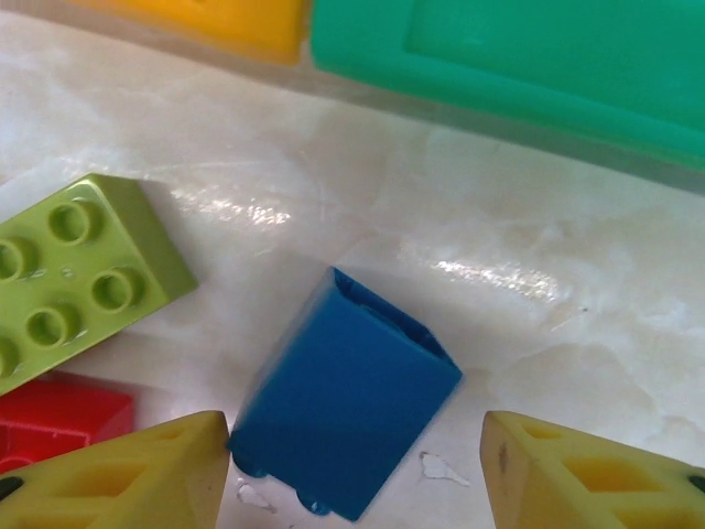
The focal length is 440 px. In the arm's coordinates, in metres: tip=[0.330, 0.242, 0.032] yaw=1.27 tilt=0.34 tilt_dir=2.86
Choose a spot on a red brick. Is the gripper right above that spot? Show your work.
Red brick: at (62, 413)
Spot straight below the gripper: (355, 432)
Gap right in the image ≈ -0.068 m
Gap up in the image ≈ 0.002 m
Image right, in the arm's axes = (cos(yaw), sin(yaw)) = (cos(1.27), sin(1.27)) = (0.296, 0.955)
Image up, in the arm's axes = (-sin(yaw), cos(yaw)) = (-0.955, 0.296)
Move = gap right · image right + gap up · image up = -0.068 · (0.296, 0.955) + 0.002 · (-0.955, 0.296) = (-0.022, -0.064) m
Target = tip + move = (0.330, 0.242) + (-0.022, -0.064) = (0.308, 0.178) m
Length of the move = √((-0.022)² + (-0.064)²) = 0.068 m
Lined up (within 0.02 m)? 0.068 ≥ 0.02, so no
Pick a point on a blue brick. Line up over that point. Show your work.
Blue brick: at (350, 402)
Spot straight below the gripper: (355, 432)
Gap right in the image ≈ -0.002 m
Gap up in the image ≈ 0.012 m
Image right, in the arm's axes = (cos(yaw), sin(yaw)) = (cos(1.27), sin(1.27)) = (0.296, 0.955)
Image up, in the arm's axes = (-sin(yaw), cos(yaw)) = (-0.955, 0.296)
Move = gap right · image right + gap up · image up = -0.002 · (0.296, 0.955) + 0.012 · (-0.955, 0.296) = (-0.012, 0.002) m
Target = tip + move = (0.330, 0.242) + (-0.012, 0.002) = (0.318, 0.244) m
Length of the move = √((-0.012)² + 0.002²) = 0.012 m
Lined up before the move (within 0.02 m)? 0.012 < 0.02, so yes
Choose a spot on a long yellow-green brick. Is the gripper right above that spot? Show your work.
Long yellow-green brick: at (77, 276)
Spot straight below the gripper: (355, 432)
Gap right in the image ≈ -0.059 m
Gap up in the image ≈ 0.035 m
Image right, in the arm's axes = (cos(yaw), sin(yaw)) = (cos(1.27), sin(1.27)) = (0.296, 0.955)
Image up, in the arm's axes = (-sin(yaw), cos(yaw)) = (-0.955, 0.296)
Move = gap right · image right + gap up · image up = -0.059 · (0.296, 0.955) + 0.035 · (-0.955, 0.296) = (-0.051, -0.046) m
Target = tip + move = (0.330, 0.242) + (-0.051, -0.046) = (0.279, 0.196) m
Length of the move = √((-0.051)² + (-0.046)²) = 0.069 m
Lined up (within 0.02 m)? 0.069 ≥ 0.02, so no
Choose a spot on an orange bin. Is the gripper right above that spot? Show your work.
Orange bin: at (209, 17)
Spot straight below the gripper: (355, 432)
Gap right in the image ≈ -0.025 m
Gap up in the image ≈ 0.080 m
Image right, in the arm's axes = (cos(yaw), sin(yaw)) = (cos(1.27), sin(1.27)) = (0.296, 0.955)
Image up, in the arm's axes = (-sin(yaw), cos(yaw)) = (-0.955, 0.296)
Move = gap right · image right + gap up · image up = -0.025 · (0.296, 0.955) + 0.080 · (-0.955, 0.296) = (-0.084, 0.000) m
Target = tip + move = (0.330, 0.242) + (-0.084, 0.000) = (0.246, 0.242) m
Length of the move = √((-0.084)² + 0.000²) = 0.084 m
Lined up (within 0.02 m)? 0.084 ≥ 0.02, so no
